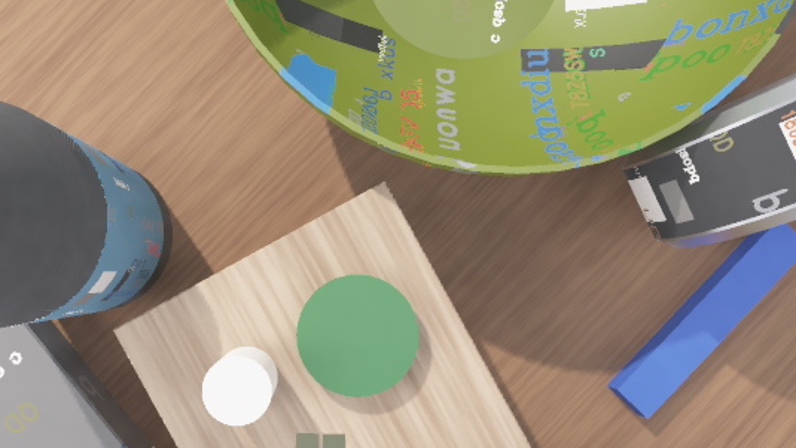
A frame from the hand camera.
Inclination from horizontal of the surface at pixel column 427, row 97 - 39 degrees
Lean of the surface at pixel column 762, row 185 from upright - 46 degrees
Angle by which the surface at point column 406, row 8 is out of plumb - 90 degrees
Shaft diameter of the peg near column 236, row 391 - 1.8 centimeters
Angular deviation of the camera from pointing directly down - 7 degrees
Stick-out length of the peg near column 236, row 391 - 2.4 centimeters
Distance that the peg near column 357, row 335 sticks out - 0.7 centimeters
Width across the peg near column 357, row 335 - 3.6 centimeters
